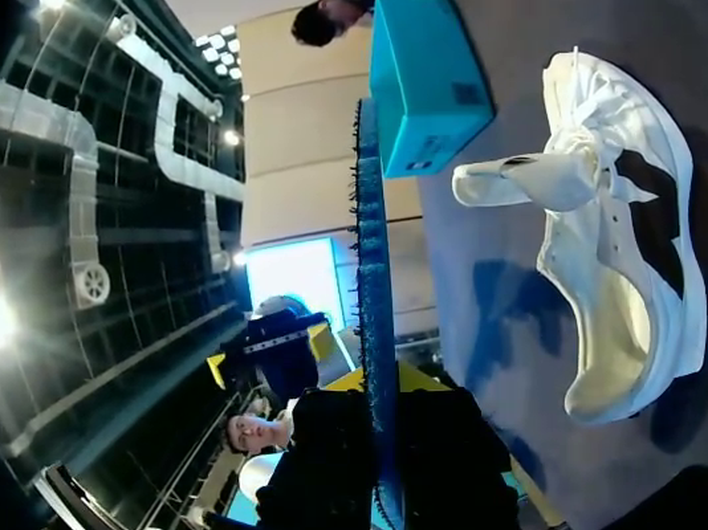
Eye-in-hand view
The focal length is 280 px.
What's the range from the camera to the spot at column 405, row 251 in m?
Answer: 2.004 m.
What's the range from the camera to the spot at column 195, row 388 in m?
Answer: 4.529 m.
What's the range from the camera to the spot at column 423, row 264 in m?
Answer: 2.031 m.
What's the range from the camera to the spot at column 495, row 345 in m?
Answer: 0.493 m.
